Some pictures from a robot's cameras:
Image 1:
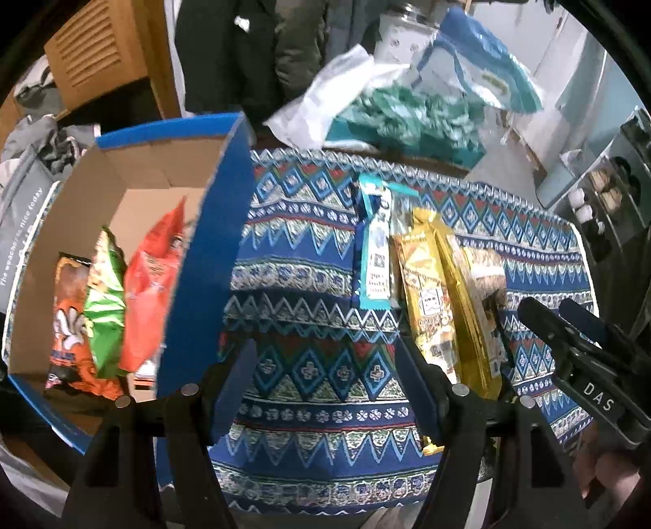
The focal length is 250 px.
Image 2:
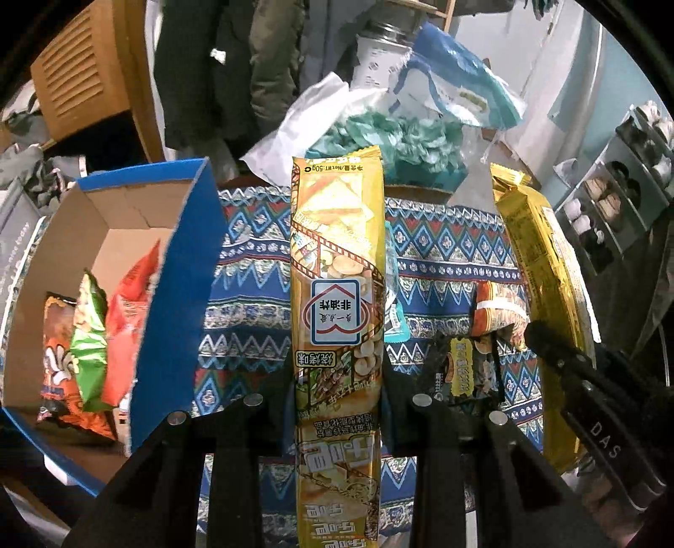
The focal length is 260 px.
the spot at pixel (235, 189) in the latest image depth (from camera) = 32.4 cm
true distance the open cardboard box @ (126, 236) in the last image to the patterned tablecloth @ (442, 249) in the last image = 45.5 cm
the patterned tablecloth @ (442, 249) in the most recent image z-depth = 33.4 cm
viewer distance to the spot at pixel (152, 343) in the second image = 13.8 cm
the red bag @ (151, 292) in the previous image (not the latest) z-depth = 13.5 cm
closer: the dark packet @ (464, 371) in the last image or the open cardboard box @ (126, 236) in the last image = the dark packet
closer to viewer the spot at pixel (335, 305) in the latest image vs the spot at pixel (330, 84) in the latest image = the spot at pixel (335, 305) in the latest image
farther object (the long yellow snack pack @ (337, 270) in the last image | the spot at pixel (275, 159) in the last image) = the spot at pixel (275, 159) in the last image
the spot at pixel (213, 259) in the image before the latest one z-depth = 18.1 cm
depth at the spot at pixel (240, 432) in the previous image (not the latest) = 17.8 cm
